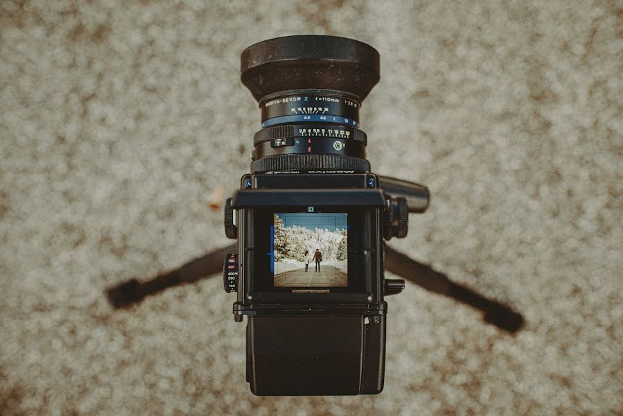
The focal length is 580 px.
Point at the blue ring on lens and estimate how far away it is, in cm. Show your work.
Position in the image: (310, 119)
Endpoints: (262, 123), (357, 121)
Size in the image = √((357 - 262)² + (123 - 121)²) = 95 px
Physical size ≈ 7.1 cm
Depth = focal length × physical size / size in the image = 580 × 7.1 / 95 = 43.3 cm
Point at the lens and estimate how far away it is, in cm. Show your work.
Position in the image: (310, 102)
Endpoints: (308, 171), (312, 35)
Size in the image = √((312 - 308)² + (171 - 35)²) = 136 px
Physical size ≈ 10.1 cm
Depth = focal length × physical size / size in the image = 580 × 10.1 / 136 = 43.1 cm
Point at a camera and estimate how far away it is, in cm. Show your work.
Position in the image: (314, 229)
Endpoints: (307, 35), (324, 392)
Size in the image = √((324 - 307)² + (392 - 35)²) = 357 px
Physical size ≈ 25.3 cm
Depth = focal length × physical size / size in the image = 580 × 25.3 / 357 = 41.1 cm
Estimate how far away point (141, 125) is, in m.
0.550
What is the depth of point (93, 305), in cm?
55.3
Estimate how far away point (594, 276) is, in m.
0.549
